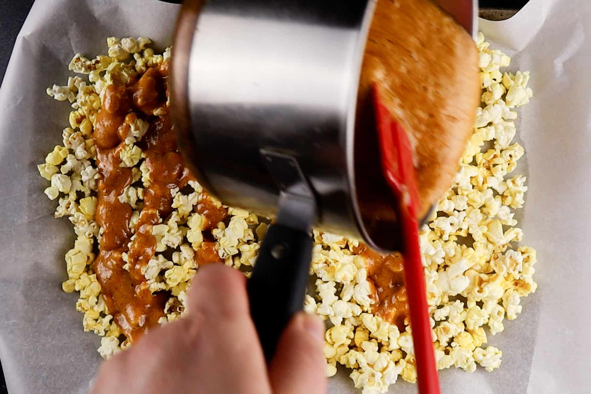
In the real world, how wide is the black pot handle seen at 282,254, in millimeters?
26 millimeters.
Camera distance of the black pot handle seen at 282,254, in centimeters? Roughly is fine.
40 centimeters.
